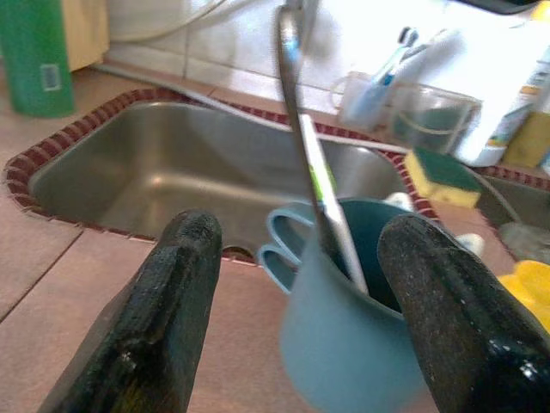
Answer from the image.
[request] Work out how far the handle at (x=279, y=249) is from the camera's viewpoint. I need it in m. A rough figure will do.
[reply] 0.20 m
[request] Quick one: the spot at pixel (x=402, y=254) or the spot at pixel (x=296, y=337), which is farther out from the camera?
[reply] The spot at pixel (x=296, y=337)
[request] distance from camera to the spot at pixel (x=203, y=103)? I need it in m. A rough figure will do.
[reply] 0.54 m
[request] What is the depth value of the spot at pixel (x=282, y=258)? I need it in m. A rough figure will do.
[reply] 0.22 m
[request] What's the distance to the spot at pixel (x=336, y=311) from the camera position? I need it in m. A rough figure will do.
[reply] 0.14 m
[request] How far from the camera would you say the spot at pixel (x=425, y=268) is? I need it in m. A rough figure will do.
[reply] 0.08 m
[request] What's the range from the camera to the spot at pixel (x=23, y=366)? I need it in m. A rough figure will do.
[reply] 0.17 m
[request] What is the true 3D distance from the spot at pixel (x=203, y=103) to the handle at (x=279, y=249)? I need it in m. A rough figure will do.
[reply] 0.40 m
